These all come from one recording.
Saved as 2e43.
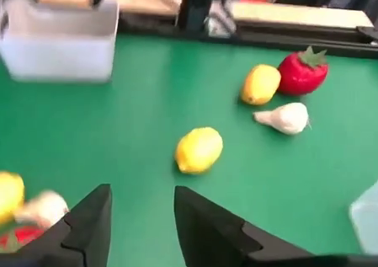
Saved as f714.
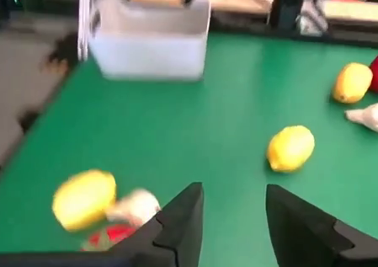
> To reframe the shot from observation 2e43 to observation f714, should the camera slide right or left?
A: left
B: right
A: left
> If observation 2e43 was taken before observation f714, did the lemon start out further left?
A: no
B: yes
B: yes
